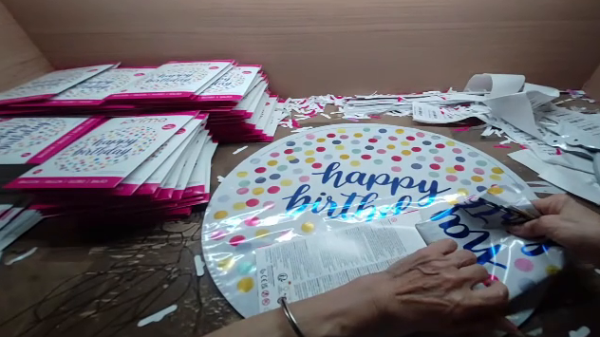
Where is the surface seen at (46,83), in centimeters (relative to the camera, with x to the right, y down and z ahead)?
(-42.4, -19.9, 56.2)

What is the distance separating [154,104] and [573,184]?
64.7 centimetres

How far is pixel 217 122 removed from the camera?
0.512 meters

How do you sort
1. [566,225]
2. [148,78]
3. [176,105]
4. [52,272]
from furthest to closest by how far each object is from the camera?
[148,78]
[176,105]
[52,272]
[566,225]

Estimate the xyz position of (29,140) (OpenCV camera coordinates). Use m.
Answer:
(-0.357, -0.056, 0.466)

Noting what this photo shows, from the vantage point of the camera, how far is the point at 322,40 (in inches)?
22.10

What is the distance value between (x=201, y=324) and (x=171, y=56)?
62.1cm

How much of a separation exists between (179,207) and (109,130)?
0.621ft

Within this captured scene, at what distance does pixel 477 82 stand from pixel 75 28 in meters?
0.838

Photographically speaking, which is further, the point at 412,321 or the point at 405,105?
the point at 405,105

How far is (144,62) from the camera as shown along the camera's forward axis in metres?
0.654

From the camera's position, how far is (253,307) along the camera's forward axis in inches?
12.78

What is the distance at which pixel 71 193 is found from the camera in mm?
396

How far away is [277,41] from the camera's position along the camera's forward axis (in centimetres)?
57.6

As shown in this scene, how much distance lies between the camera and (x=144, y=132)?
0.450 m

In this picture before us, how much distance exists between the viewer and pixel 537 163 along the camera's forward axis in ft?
1.416

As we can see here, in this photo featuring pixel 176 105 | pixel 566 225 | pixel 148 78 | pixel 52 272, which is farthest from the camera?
pixel 148 78

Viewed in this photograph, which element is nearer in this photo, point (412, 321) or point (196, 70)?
point (412, 321)

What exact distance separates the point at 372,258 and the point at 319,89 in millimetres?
494

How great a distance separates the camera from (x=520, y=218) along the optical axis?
0.999ft

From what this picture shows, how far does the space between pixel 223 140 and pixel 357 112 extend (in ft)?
0.895

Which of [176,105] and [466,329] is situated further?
[176,105]

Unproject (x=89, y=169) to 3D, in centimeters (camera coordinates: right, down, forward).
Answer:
(-23.9, -0.5, 39.7)
